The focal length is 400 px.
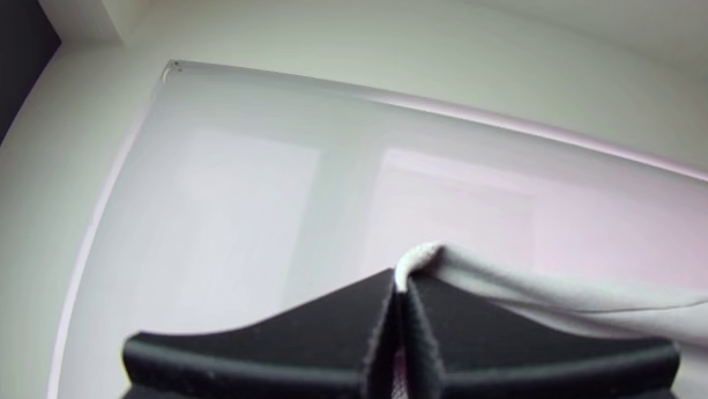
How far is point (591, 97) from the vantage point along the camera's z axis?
32.65 inches

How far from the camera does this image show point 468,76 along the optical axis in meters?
0.86

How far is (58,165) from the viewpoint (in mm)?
851

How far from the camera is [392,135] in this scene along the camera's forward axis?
83.5 cm

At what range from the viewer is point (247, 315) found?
2.328ft

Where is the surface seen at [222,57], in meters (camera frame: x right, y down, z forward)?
(-0.340, -0.351, 0.927)

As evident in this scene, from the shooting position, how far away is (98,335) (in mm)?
692

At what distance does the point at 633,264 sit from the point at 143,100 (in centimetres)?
122.1

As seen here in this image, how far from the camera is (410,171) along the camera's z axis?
31.59 inches

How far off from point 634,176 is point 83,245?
51.00 inches

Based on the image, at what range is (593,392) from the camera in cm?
3.6

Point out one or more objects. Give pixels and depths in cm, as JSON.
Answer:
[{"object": "broad pale blind", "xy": [253, 192], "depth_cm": 80.2}]

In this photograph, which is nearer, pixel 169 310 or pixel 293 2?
pixel 169 310

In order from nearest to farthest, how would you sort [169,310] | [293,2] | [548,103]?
[169,310]
[548,103]
[293,2]

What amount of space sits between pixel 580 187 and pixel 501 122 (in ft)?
0.76

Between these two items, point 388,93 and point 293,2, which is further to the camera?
point 293,2

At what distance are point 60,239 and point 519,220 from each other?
3.445ft

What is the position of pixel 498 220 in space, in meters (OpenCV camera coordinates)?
(0.284, 0.044, 0.755)
